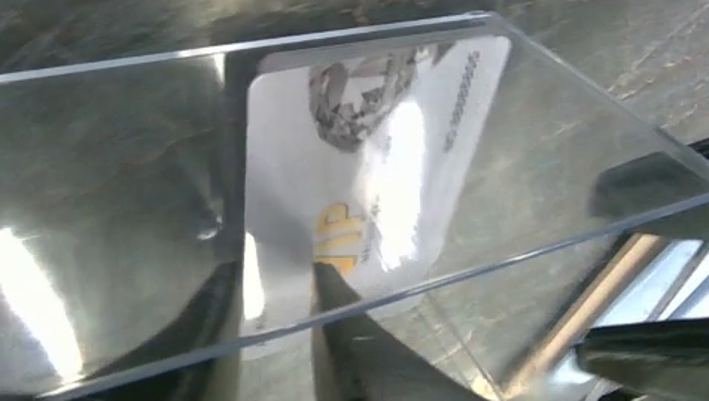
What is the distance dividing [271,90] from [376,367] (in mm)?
62

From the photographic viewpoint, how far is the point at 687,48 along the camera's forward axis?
0.187m

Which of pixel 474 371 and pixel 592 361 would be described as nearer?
pixel 592 361

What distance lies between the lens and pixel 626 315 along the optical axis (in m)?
0.296

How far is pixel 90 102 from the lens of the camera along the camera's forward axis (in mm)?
111

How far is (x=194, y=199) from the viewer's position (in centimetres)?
13.7

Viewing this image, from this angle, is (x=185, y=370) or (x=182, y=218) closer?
(x=185, y=370)

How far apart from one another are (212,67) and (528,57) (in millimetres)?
71

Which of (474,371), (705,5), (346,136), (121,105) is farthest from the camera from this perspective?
(474,371)

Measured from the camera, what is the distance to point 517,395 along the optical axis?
12.36 inches

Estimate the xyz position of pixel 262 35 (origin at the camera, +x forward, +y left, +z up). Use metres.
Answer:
(0.119, 0.017, 0.031)

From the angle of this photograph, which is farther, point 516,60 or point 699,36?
point 699,36

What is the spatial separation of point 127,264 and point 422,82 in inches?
2.98

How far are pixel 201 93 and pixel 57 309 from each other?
0.200ft

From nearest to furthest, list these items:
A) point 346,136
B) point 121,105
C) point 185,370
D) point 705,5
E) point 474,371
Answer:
point 185,370 < point 121,105 < point 346,136 < point 705,5 < point 474,371

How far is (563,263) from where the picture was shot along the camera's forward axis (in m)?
0.242

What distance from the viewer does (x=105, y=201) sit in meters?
0.126

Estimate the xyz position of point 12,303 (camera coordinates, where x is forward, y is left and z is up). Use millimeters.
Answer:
(131, 74, -22)

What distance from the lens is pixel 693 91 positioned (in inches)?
8.05

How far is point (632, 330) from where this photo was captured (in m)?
0.120

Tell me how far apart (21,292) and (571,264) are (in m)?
0.189

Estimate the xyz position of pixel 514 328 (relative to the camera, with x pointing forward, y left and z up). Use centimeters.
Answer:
(26.2, -6.2, -5.0)
